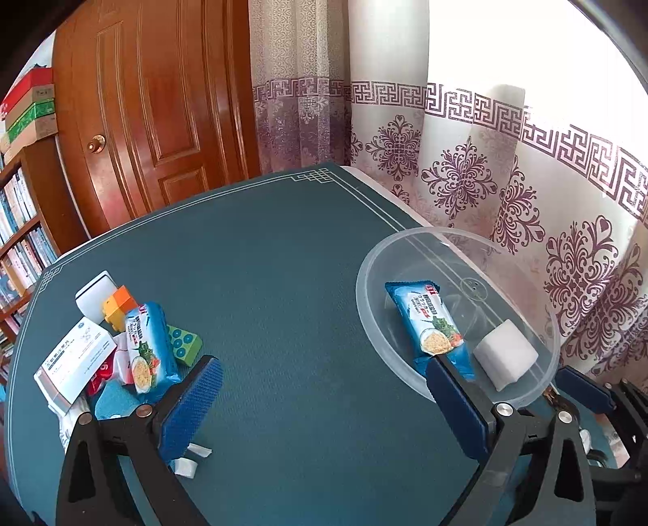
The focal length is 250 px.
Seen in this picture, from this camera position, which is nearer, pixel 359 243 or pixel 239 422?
pixel 239 422

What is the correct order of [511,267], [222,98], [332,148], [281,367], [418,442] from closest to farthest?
[418,442] → [281,367] → [511,267] → [332,148] → [222,98]

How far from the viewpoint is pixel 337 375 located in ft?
0.643

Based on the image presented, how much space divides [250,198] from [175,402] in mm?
400

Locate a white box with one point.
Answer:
(75,360)

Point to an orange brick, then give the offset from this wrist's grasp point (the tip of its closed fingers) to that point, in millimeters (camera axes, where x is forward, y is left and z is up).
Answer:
[119, 303], offset (76, 230, 14)

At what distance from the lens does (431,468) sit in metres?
0.135

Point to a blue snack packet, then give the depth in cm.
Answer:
(429, 324), 20.0 cm

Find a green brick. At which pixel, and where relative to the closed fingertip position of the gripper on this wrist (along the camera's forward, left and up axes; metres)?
[183,343], offset (0.066, 0.130, -0.019)

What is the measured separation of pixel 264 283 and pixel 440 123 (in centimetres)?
31.0

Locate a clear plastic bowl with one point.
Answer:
[365, 298]

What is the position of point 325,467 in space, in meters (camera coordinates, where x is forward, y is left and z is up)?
(0.143, 0.001, -0.130)

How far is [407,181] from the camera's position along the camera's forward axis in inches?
19.46

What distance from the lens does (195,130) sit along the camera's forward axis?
694mm

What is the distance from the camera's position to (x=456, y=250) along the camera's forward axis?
11.53 inches

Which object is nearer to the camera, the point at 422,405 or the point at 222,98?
the point at 422,405

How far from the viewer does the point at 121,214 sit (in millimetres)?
727

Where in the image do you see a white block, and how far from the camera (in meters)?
(506,355), 0.166 meters

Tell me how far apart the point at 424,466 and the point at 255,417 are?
0.443 ft

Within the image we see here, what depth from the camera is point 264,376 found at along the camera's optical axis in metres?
0.195

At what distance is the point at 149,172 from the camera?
0.700 m

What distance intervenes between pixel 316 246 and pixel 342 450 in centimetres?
23.3

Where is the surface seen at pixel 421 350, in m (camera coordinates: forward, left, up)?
(0.184, -0.076, -0.053)
